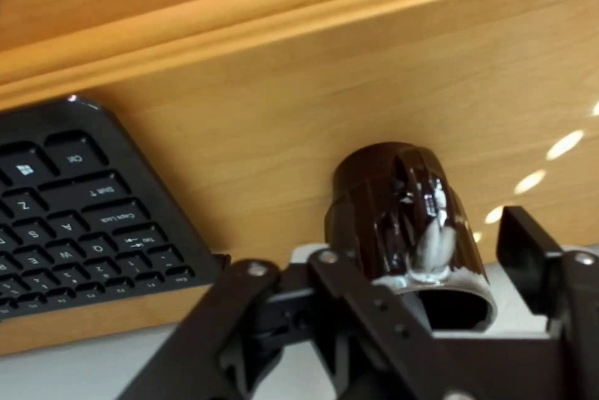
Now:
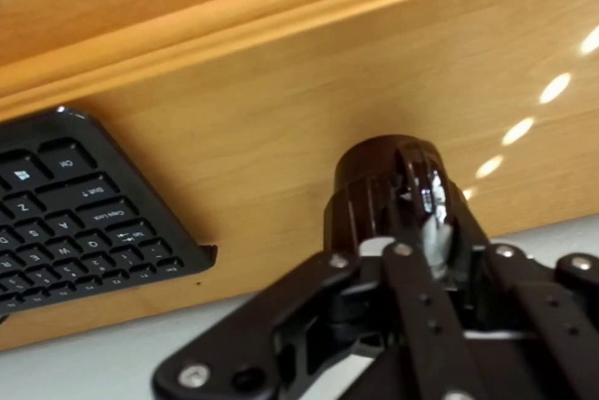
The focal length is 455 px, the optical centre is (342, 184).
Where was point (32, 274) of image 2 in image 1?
[29, 279]
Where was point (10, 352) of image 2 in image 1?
[0, 359]
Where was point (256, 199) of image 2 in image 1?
[276, 207]
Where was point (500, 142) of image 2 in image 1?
[544, 156]
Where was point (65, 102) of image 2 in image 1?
[77, 91]
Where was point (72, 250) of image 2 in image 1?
[75, 254]
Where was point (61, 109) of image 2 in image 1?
[72, 98]
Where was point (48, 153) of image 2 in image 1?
[55, 146]
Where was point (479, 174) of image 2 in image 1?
[517, 189]
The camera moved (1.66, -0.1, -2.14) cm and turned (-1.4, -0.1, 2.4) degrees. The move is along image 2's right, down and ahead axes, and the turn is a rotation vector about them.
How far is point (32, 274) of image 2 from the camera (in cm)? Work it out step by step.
Same point in image 1: (29, 279)
Lens distortion: small
Corrected for the turn = (29, 279) rotated by (1.4, 0.1, -2.4) degrees = (36, 280)
Shift in y = 280 - 274 = 6 px, too small to triangulate
Depth ≈ 28.2 cm
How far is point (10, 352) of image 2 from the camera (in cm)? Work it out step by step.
Same point in image 1: (0, 359)
Lens distortion: small
Corrected for the turn = (0, 359) rotated by (1.4, 0.1, -2.4) degrees = (12, 360)
Shift in y = 360 - 352 = 8 px, too small to triangulate
Depth ≈ 41.9 cm
